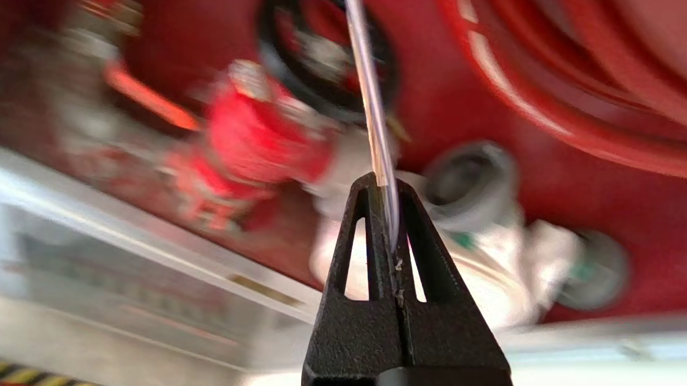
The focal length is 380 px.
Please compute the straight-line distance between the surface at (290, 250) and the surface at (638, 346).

approx. 399 mm

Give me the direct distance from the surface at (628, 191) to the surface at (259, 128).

approx. 430 mm

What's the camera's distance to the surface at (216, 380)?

approx. 1355 mm

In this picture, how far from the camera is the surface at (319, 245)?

approx. 457 mm

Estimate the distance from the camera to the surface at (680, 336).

approx. 337 mm

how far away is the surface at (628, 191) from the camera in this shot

approx. 440 mm

